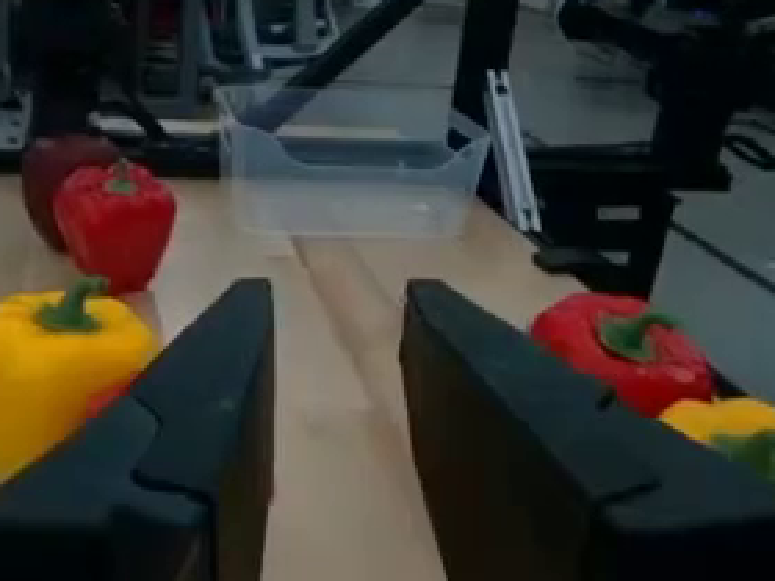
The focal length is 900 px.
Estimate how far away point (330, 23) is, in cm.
312.7
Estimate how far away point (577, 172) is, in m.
0.836
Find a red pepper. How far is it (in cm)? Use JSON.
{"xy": [112, 203], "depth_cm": 51.7}
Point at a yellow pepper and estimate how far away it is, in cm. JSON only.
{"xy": [70, 341], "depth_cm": 34.3}
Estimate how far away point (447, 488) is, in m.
0.088
